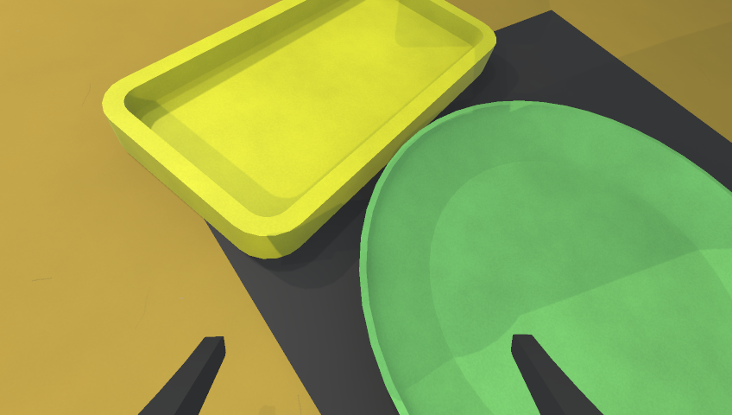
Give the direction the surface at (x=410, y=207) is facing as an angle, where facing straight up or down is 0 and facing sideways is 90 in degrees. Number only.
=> 21
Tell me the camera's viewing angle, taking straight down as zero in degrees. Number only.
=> 34
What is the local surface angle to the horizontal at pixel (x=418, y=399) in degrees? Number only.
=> 26
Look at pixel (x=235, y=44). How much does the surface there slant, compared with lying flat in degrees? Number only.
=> 90
